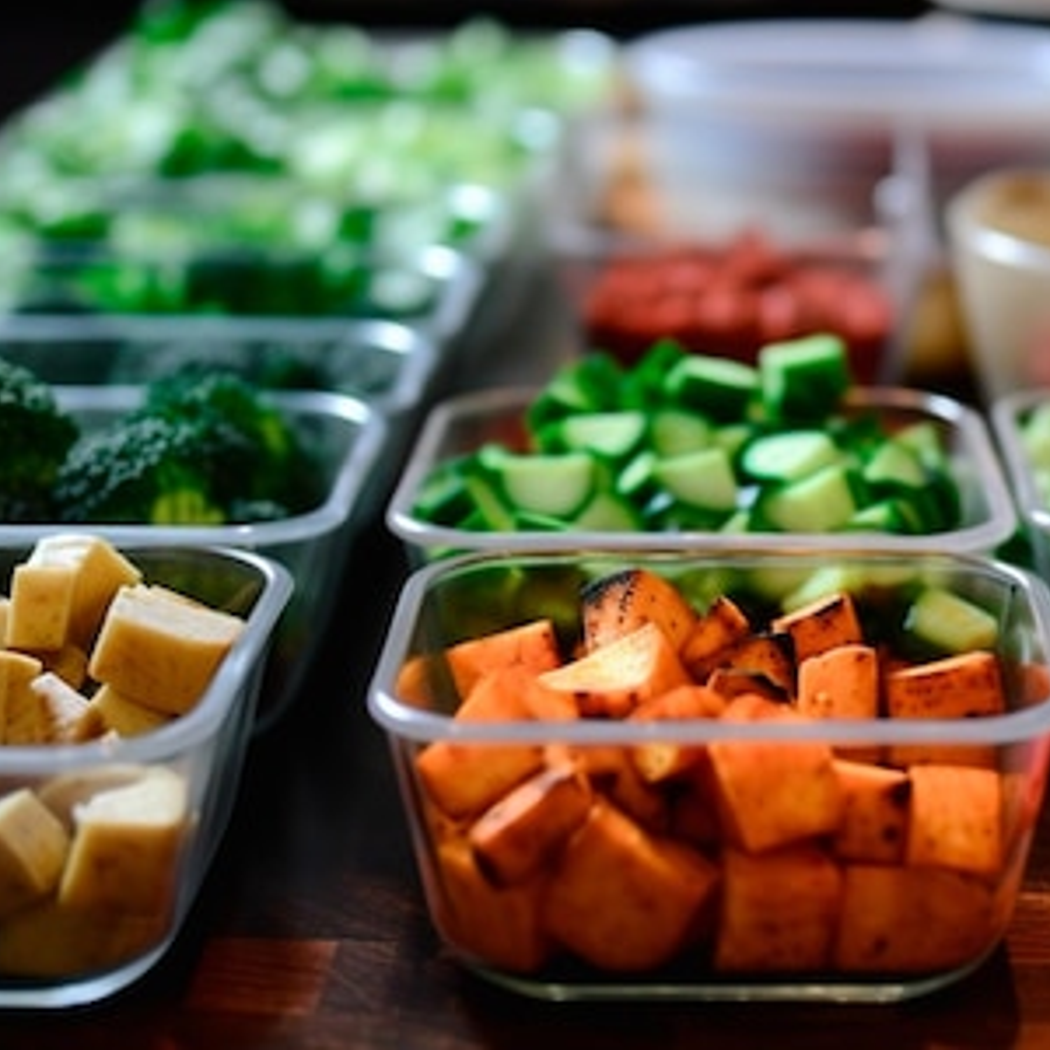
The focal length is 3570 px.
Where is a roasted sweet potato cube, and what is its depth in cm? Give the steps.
Position in the image: (624, 894)
Opposite edges: (547, 883), (708, 901)
Size in pixels = √((708 − 547)² + (901 − 883)²) = 162 px
Physical size ≈ 3.5 cm
Depth = focal length × physical size / size in pixels = 3570 × 3.5 / 162 = 77.1 cm
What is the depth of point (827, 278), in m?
1.18
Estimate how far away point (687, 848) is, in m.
0.77
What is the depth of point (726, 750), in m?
0.76
